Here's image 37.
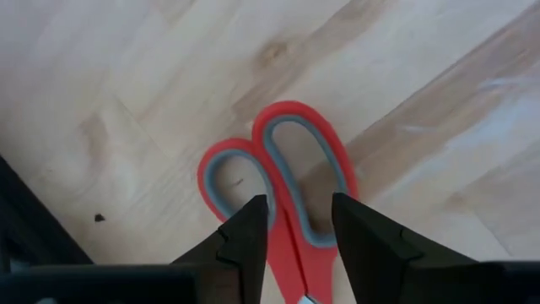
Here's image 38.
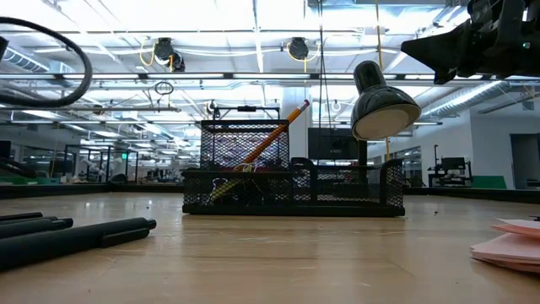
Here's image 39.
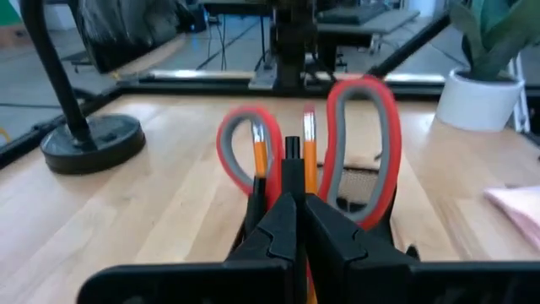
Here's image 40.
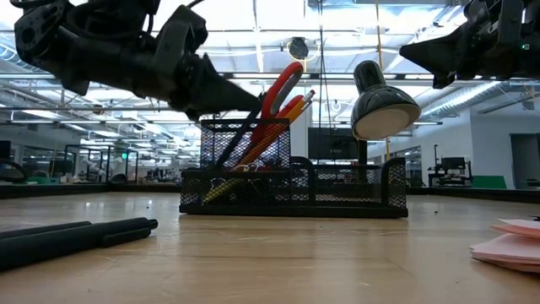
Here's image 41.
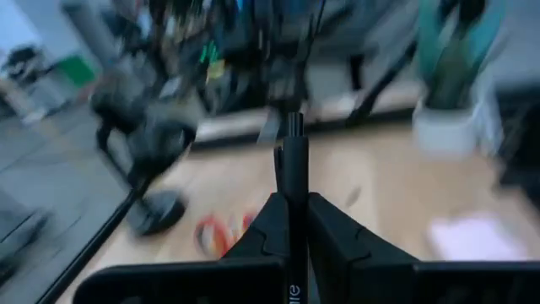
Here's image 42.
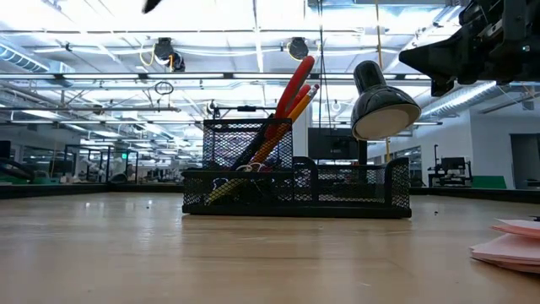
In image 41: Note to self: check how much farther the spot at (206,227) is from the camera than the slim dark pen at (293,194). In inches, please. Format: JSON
{"result_in": 16.3}

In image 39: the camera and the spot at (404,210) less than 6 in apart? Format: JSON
{"result": false}

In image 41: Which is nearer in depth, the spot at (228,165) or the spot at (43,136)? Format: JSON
{"result": "spot at (228,165)"}

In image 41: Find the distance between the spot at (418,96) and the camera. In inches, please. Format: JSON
{"result_in": 24.5}

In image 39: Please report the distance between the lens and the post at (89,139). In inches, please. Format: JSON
{"result_in": 14.7}

